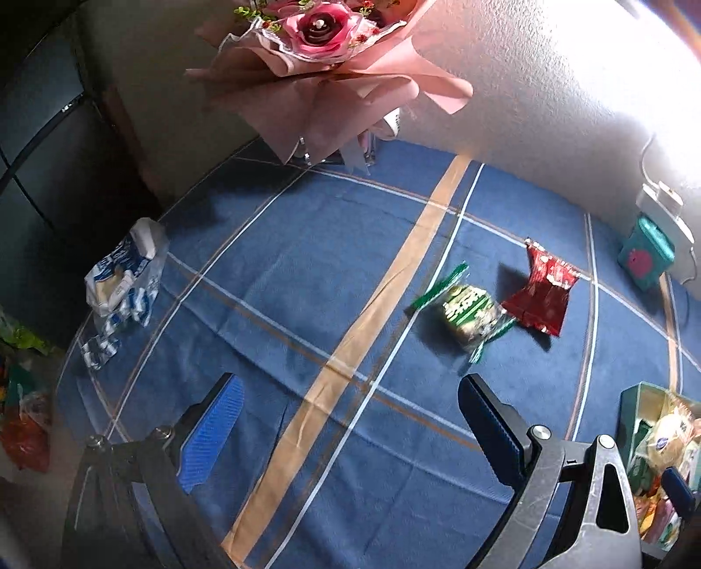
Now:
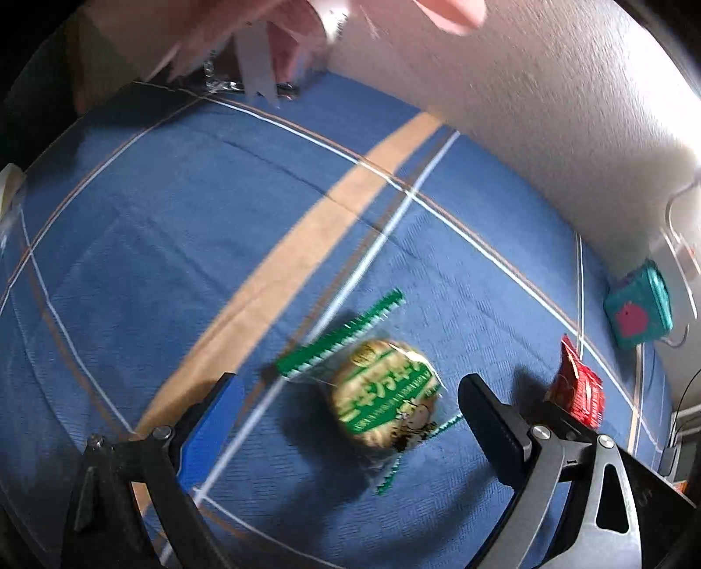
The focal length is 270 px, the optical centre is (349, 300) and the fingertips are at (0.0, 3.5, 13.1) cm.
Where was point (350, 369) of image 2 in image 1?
[448, 297]
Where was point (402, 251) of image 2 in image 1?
[463, 247]
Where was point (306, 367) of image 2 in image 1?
[428, 302]
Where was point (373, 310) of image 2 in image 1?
[454, 274]
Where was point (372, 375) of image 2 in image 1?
[459, 299]
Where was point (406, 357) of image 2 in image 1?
[474, 290]
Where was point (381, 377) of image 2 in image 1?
[464, 299]
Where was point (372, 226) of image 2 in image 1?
[444, 237]
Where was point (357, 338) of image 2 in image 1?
[449, 287]
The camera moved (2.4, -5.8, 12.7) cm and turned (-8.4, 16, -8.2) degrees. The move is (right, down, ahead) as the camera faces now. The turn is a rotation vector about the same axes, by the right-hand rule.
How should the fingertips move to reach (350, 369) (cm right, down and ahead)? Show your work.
Same point in image 1: (448, 297)
Lens distortion: small
With the camera's turn undone = (448, 297) rotated by (8.4, -16, 8.2) degrees = (371, 267)
Shift in y = 267 - 369 = -102 px
Pixels from centre = 267 - 300 = -33 px
Depth = (focal length × move down - pixels from centre × move ahead) / shift = (270 × (-5.8) - (-33) × 12.7) / (-102) = (-1566 - (-419.1)) / (-102) = -1146.9 / (-102) = 11.2 cm
Right of the camera = (x - centre x) × depth / focal length = (350 - 349) × 11.2 / 270 = 0.0 cm
Down from the camera = (y - centre y) × depth / focal length = (369 - 300) × 11.2 / 270 = 2.9 cm
Offset = (right, down, depth) - fingertips = (0.0, 2.9, 11.2) - (0.0, 3.5, 13.1) = (0.0, -0.6, -1.9) cm
Is that point where the fingertips would close? yes
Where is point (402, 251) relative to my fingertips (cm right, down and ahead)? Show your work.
Same point in image 1: (463, 247)
Lens distortion: too large to triangulate
Depth by eye ≈ 16.2 cm
Right of the camera = (x - centre x) × depth / focal length = (402 - 349) × 16.2 / 270 = 3.2 cm
Down from the camera = (y - centre y) × depth / focal length = (251 - 300) × 16.2 / 270 = -2.9 cm
Offset = (right, down, depth) - fingertips = (3.2, -2.9, 16.2) - (0.0, 3.5, 13.1) = (3.2, -6.4, 3.1) cm
Is that point where the fingertips would close? no
